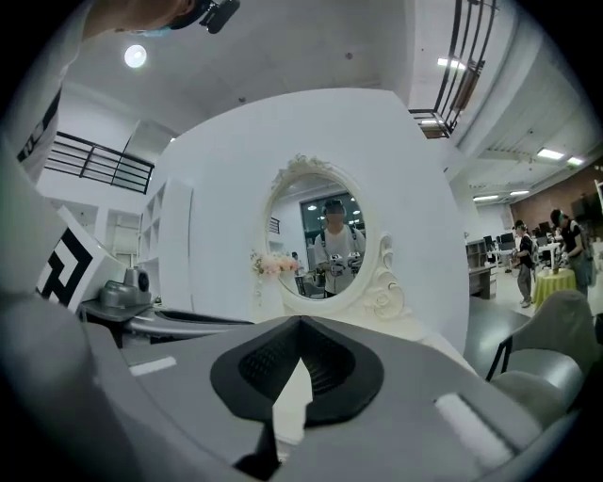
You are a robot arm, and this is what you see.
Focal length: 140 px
- Is the separation between pixel (170, 249) and the camera under 44cm? Return a boolean.
- false
- Do you think pixel (203, 164) or pixel (300, 330) is closer to the camera?
- Pixel (300, 330) sits closer.
- Which one is closer to the lens, pixel (280, 241) or pixel (318, 164), in this image?
- Pixel (318, 164) is closest.
